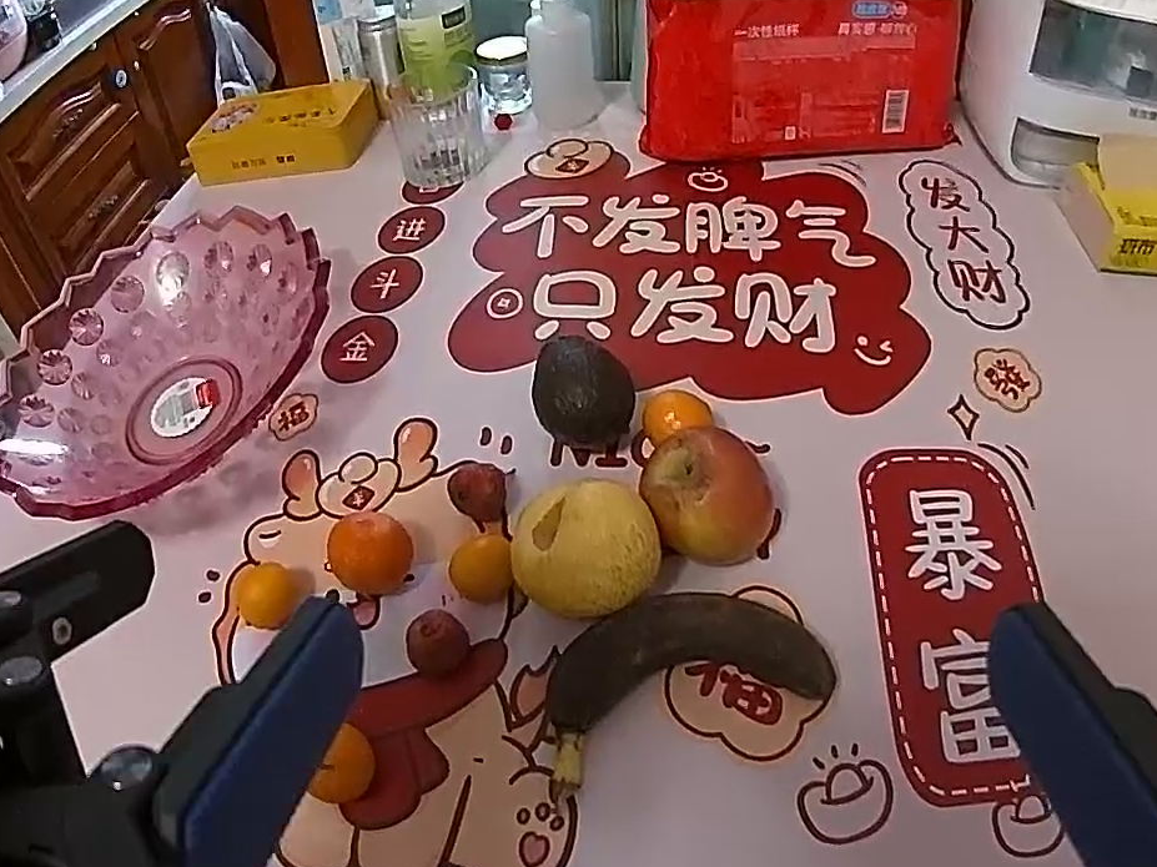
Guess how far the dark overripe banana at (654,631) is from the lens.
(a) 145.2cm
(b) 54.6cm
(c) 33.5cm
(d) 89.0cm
c
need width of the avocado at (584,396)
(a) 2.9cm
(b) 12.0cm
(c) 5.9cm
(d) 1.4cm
c
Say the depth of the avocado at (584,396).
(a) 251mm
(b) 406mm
b
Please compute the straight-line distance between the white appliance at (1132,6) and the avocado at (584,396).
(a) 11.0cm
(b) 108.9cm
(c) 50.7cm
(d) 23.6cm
c
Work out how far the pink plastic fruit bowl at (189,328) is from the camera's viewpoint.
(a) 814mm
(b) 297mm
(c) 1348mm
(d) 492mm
d
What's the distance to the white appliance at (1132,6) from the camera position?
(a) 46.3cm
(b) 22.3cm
a
